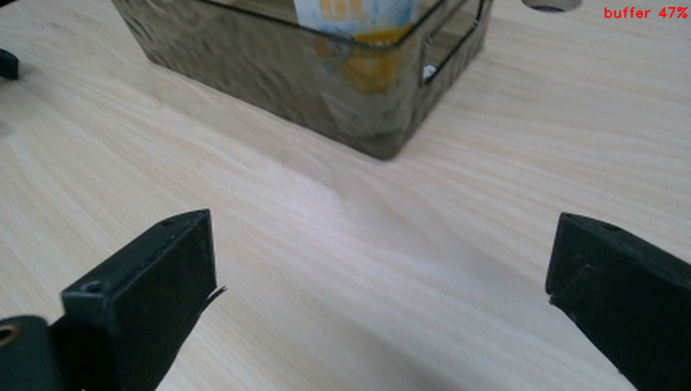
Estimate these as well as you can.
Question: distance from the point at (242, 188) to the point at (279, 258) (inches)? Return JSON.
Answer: {"value_in": 2.2}

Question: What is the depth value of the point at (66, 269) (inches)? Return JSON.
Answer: {"value_in": 7.8}

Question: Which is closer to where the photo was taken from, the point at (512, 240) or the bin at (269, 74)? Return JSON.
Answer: {"value": "point at (512, 240)"}

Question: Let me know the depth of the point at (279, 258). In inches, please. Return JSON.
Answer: {"value_in": 7.4}

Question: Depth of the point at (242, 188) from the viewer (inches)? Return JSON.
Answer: {"value_in": 8.6}

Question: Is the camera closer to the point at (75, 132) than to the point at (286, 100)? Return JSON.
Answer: {"value": false}

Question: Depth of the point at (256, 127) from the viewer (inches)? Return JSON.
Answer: {"value_in": 9.9}

